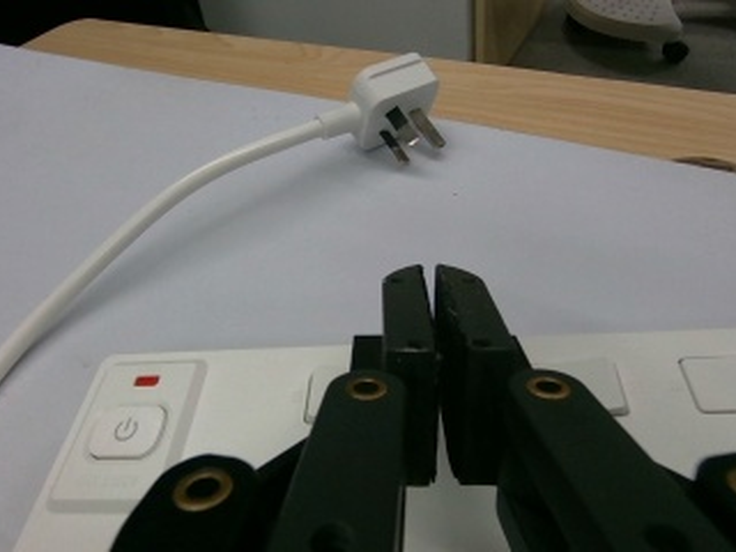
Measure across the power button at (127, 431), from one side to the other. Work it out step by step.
Physical size ≈ 1.3 cm
Edges: (127, 408), (127, 458)
Apparent size = 458 - 408 = 50 px
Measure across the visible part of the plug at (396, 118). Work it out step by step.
Physical size ≈ 4.1 cm
Edges: (390, 60), (401, 161)
Apparent size = sqrt((401 - 390)^2 + (161 - 60)^2) = 102 px
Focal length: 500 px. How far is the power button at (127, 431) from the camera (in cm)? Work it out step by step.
Depth = focal length * physical size / apparent size = 500 * 1.3 / 50 = 13.0 cm
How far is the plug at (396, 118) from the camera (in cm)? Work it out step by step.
Depth = focal length * physical size / apparent size = 500 * 4.1 / 102 = 20.1 cm
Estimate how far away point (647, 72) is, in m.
1.387
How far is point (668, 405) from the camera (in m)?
0.109
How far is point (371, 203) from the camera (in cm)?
20.6
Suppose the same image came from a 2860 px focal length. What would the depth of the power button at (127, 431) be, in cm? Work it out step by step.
Depth = focal length * physical size / apparent size = 2860 * 1.3 / 50 = 74.4 cm
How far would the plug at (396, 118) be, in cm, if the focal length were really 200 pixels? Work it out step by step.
Depth = focal length * physical size / apparent size = 200 * 4.1 / 102 = 8.0 cm
